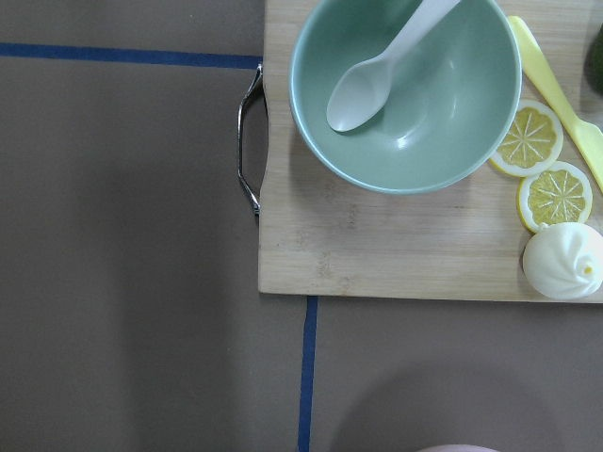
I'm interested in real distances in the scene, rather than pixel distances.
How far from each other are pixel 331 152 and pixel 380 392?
0.679ft

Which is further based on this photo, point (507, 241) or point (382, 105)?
point (507, 241)

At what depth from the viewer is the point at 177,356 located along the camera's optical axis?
0.36m

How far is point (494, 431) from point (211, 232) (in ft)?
0.95

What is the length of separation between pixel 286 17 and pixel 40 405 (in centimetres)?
37.0

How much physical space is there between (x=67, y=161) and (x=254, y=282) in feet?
0.58

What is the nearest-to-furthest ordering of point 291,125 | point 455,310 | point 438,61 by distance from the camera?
point 438,61
point 291,125
point 455,310

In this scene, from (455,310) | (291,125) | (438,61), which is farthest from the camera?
(455,310)

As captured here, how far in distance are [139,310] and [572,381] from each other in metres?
0.36

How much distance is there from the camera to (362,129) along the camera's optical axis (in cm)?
31.3

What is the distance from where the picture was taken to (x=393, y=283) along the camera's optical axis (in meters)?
0.34

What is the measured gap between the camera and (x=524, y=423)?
1.199ft

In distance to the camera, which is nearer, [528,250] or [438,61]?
[438,61]

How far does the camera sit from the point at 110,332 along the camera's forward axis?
356 millimetres

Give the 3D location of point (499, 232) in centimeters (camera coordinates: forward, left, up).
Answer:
(34.3, -15.5, -0.6)

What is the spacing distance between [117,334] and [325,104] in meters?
0.25

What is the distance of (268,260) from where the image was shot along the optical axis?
0.34 metres

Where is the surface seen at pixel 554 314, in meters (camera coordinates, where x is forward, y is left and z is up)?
(0.358, -0.207, -0.075)

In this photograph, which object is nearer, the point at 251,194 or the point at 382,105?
the point at 382,105

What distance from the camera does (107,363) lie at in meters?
0.36

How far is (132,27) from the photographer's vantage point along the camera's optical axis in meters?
0.34

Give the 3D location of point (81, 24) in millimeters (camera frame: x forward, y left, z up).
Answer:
(336, 171, 156)

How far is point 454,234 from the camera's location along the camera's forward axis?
1.124 feet
